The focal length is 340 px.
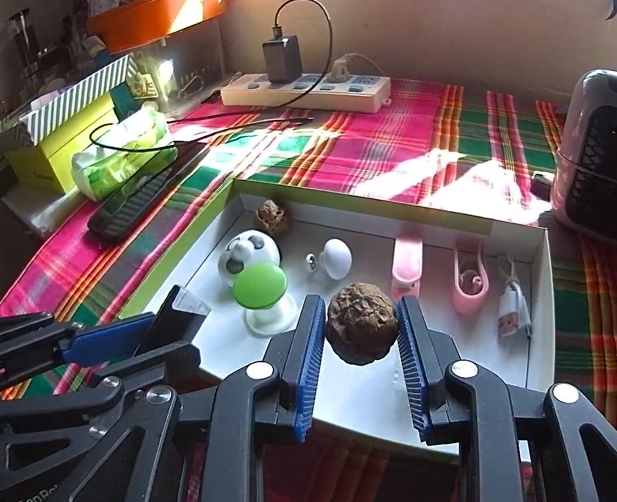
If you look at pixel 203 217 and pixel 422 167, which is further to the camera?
pixel 422 167

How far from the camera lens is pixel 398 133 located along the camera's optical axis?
347 millimetres

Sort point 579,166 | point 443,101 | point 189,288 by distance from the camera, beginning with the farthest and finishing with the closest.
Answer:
1. point 443,101
2. point 189,288
3. point 579,166

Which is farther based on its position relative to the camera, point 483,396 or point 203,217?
point 203,217

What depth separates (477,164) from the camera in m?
0.285

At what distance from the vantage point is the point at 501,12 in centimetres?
33.6

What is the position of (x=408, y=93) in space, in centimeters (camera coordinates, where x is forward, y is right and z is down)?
(42.4, 13.7, -22.2)

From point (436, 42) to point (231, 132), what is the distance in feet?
1.105

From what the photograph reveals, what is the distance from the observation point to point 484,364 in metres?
0.164

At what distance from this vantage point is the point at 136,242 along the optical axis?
0.959 feet

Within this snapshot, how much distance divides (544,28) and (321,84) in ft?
1.136

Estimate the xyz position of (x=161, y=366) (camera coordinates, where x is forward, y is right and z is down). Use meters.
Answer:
(0.131, -0.064, 0.050)

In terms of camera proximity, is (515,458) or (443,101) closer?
(515,458)

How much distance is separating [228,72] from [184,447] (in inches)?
27.67

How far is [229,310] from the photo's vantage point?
22.3cm

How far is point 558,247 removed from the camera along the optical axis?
0.206m

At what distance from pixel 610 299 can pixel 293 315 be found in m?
0.223

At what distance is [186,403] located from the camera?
77mm

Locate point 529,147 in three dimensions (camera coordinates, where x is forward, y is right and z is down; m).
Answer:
(0.299, 0.241, -0.111)

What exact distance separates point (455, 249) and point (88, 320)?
11.46 inches

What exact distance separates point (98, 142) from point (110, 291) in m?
0.211

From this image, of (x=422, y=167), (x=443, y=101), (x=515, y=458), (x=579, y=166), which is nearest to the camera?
(x=515, y=458)

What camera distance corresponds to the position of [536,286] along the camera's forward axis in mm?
176
